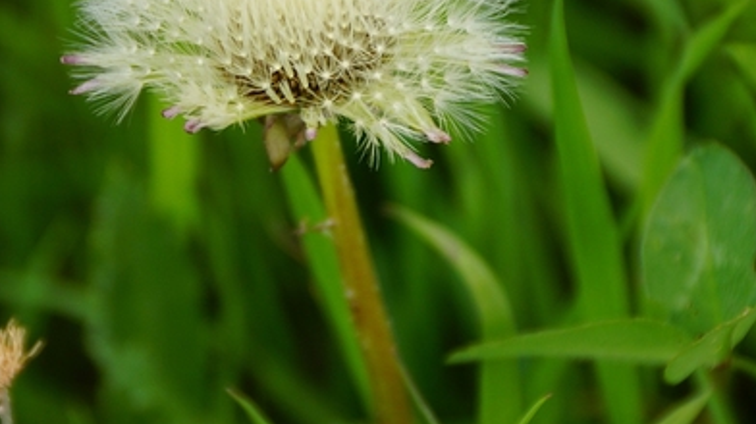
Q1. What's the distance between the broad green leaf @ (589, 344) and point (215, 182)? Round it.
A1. 8 centimeters

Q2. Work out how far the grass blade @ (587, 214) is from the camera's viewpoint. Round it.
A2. 17 centimeters

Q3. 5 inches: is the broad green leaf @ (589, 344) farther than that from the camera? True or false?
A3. true

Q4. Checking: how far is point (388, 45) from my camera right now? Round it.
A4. 15 centimeters

